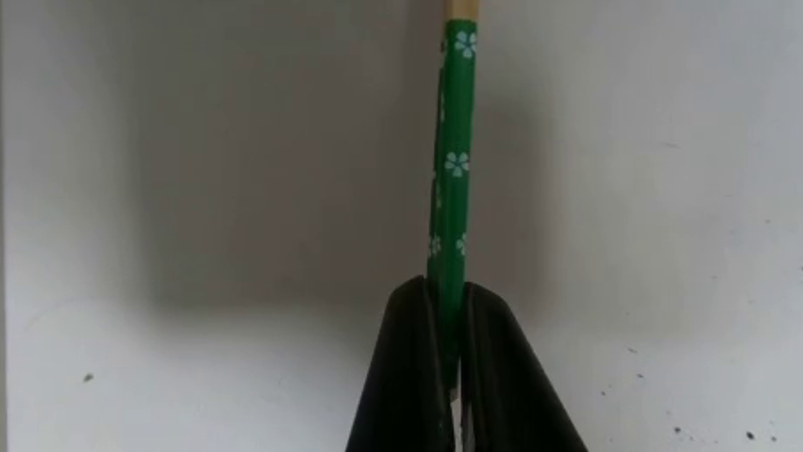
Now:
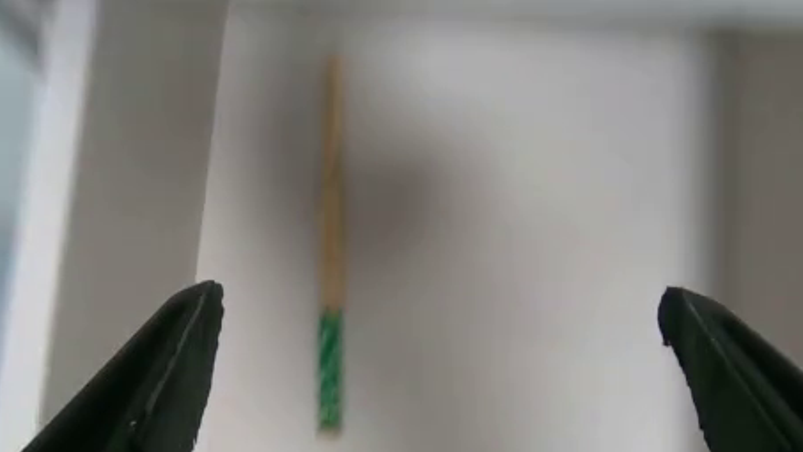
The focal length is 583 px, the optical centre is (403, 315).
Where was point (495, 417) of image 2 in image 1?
[756, 323]
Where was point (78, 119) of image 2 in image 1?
out of view
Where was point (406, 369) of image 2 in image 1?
[584, 198]
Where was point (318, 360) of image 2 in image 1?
[358, 156]
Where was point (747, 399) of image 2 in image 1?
on the gripper
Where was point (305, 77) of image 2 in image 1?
out of view
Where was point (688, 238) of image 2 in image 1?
out of view
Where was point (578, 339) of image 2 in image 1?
out of view
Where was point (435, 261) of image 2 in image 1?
out of view
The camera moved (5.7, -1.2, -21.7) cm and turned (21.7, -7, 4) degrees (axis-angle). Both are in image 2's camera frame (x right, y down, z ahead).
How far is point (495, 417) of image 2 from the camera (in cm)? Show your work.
Same point in image 1: (756, 323)
Lens distortion: small
Without the rotation = (756, 323) rotated by (-21.7, 7, -4) degrees = (904, 535)
Disparity in x = 904 − 495 = 409 px
Pixels from centre = 904 − 403 = 501 px
Depth = (focal length × move right − pixels from centre × move ahead) ÷ disparity = (583 × 5.7 − 501 × (-21.7)) ÷ 409 = (3323.1 − (-10871.7)) ÷ 409 = 14194.8 ÷ 409 = 34.7 cm
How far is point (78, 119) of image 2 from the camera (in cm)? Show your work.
Same point in image 1: out of view, so can't triangulate
Depth by eye ≈ 23.1 cm
